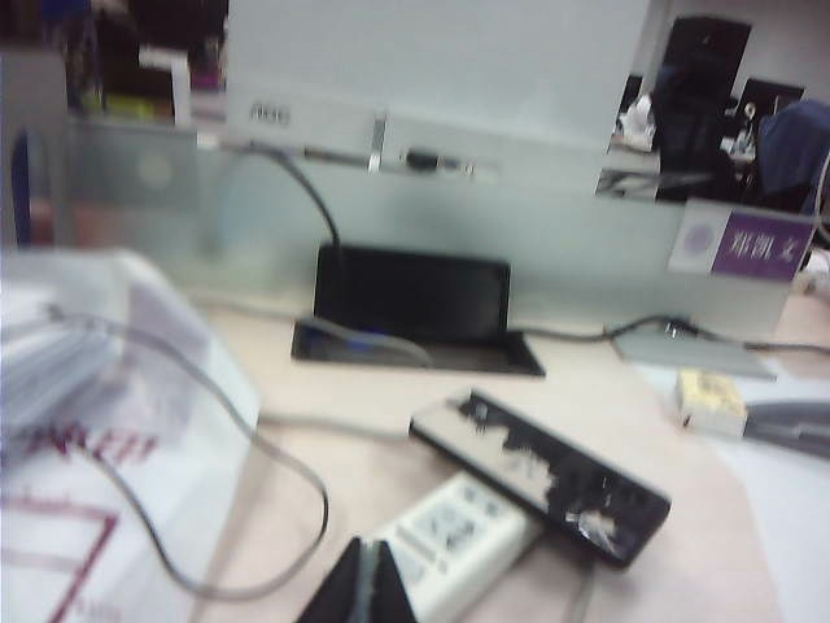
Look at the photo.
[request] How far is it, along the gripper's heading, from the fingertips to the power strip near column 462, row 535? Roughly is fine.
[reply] 17 cm
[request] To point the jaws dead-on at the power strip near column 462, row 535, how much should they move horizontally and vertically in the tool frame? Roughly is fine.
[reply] 3 cm to the right, then 20 cm down
